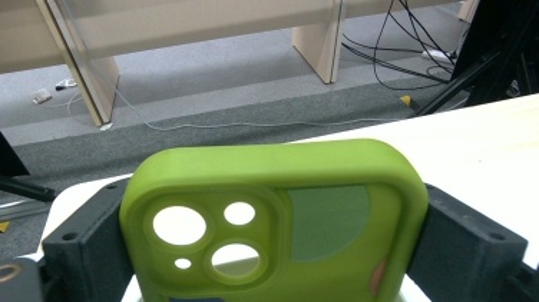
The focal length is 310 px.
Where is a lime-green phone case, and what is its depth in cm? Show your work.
Pixel: (273, 268)
Edge pixels: (126, 241), (415, 241)
Size in pixels = 415 - 126 = 289 px
Real size ≈ 7.3 cm
Distance from the camera = focal length × real size / size in pixels = 310 × 7.3 / 289 = 7.8 cm
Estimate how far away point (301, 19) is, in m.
1.482
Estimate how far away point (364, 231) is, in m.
0.077
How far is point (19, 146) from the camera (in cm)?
145.4
